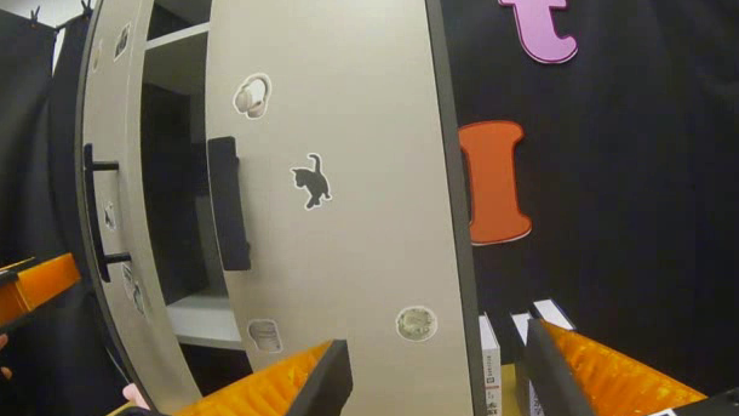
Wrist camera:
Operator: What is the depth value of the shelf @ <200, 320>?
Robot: 55.5 centimeters
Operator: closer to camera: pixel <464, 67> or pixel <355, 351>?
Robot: pixel <355, 351>
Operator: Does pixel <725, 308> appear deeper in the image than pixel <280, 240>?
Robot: yes
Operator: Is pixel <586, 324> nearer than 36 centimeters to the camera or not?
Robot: no
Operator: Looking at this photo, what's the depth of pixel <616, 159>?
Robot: 82.1 centimeters
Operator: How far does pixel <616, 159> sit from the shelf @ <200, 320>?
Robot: 98.3 centimeters
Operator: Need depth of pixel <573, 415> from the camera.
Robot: 8.0 centimeters
